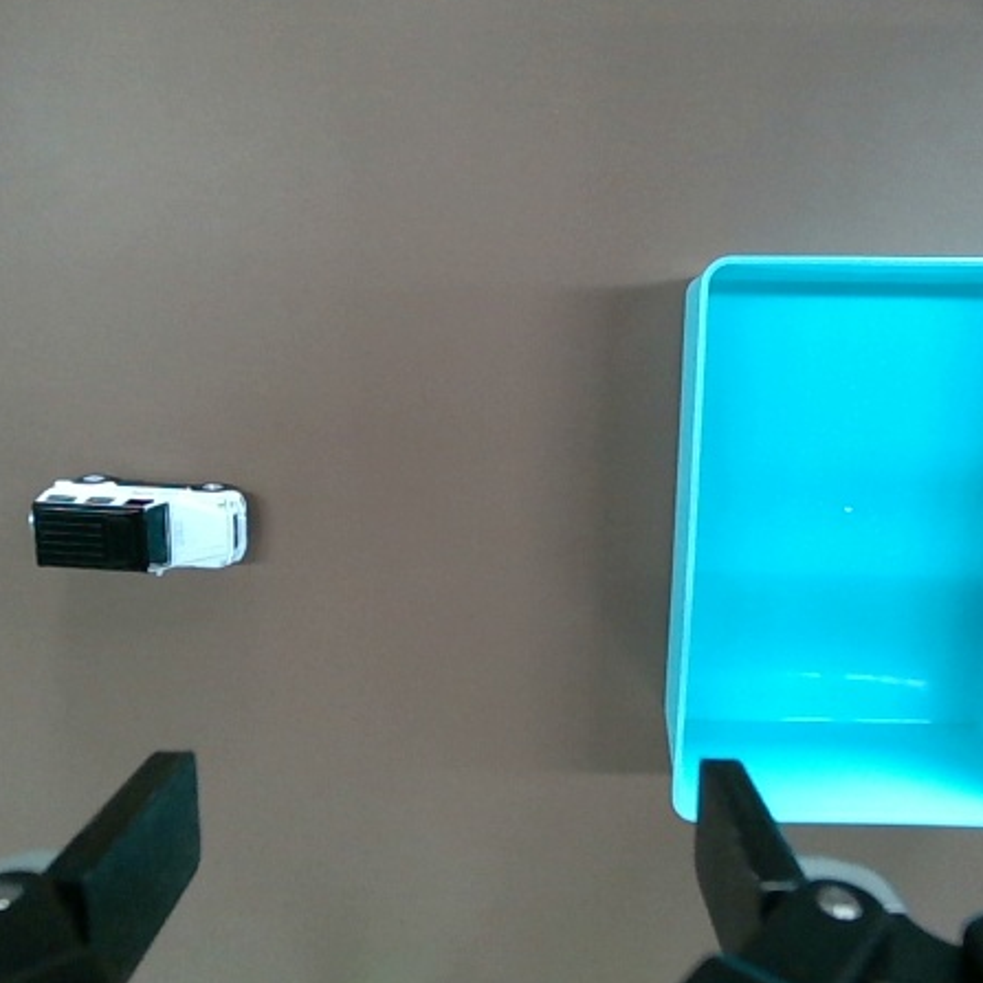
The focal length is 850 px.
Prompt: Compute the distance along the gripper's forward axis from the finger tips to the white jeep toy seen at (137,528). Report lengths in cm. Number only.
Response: 35.7

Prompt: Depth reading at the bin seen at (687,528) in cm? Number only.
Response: 48.0

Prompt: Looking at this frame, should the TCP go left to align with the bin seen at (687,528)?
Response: No.

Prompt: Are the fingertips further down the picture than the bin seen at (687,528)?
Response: Yes.

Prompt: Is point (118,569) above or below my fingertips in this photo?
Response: Above.

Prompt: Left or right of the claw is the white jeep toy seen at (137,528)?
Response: left

